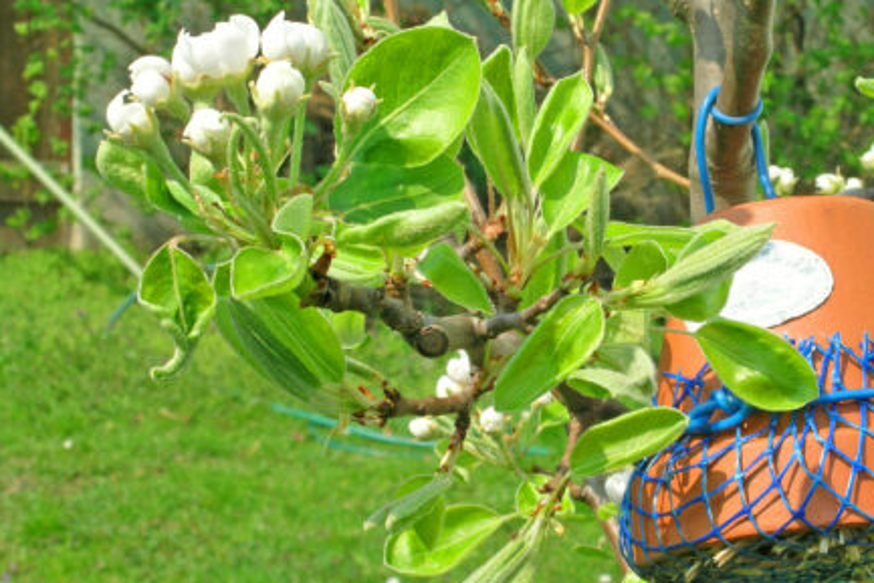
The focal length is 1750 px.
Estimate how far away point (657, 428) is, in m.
0.568
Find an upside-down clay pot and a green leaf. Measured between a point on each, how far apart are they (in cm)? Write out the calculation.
Upside-down clay pot: pixel (820, 438), depth ≈ 60.8 cm
Green leaf: pixel (697, 271), depth ≈ 51.7 cm
Offset in the image plane ≈ 7.6 cm
Depth offset = 60.8 - 51.7 = 9.1 cm
Total distance = sqrt(offset in the image plane^2 + depth offset^2) = sqrt(7.6^2 + 9.1^2) = 11.9 cm
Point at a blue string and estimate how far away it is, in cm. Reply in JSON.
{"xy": [729, 122], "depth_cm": 67.5}
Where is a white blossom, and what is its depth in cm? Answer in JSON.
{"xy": [216, 51], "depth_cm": 47.2}
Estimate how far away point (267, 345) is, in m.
0.499
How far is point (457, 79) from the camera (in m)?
0.503
